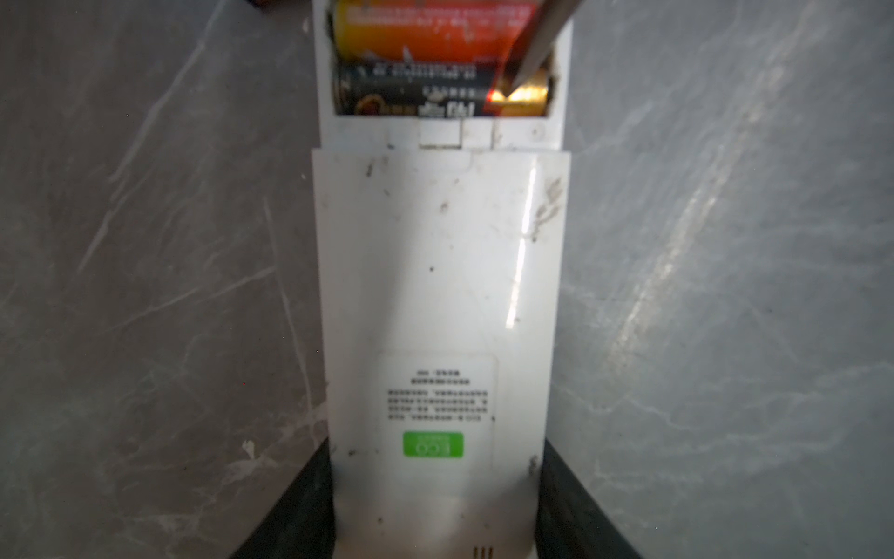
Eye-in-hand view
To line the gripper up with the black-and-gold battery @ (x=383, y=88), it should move 1 cm to the left and 9 cm up.
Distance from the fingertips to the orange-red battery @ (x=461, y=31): 10 cm.
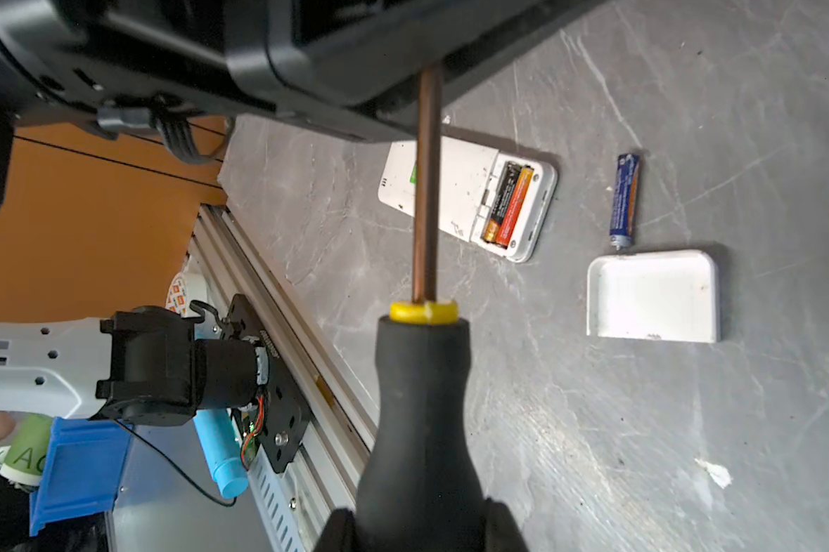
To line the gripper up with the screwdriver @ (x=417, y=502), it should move 0 cm to the right and 2 cm up.
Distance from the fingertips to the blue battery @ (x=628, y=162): 19 cm.
